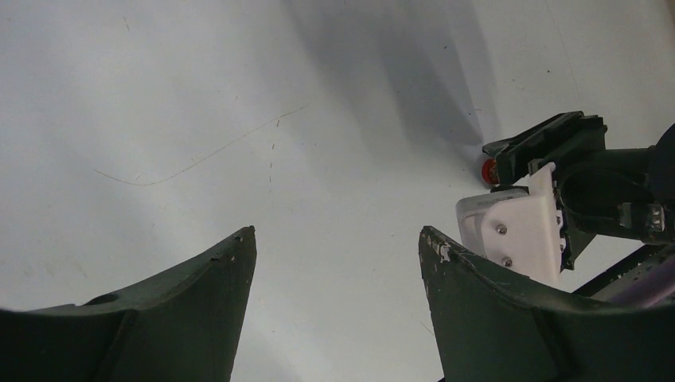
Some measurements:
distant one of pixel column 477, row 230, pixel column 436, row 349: Pixel column 436, row 349.
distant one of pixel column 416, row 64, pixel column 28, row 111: Pixel column 416, row 64.
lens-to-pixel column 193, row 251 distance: 27.7 centimetres.
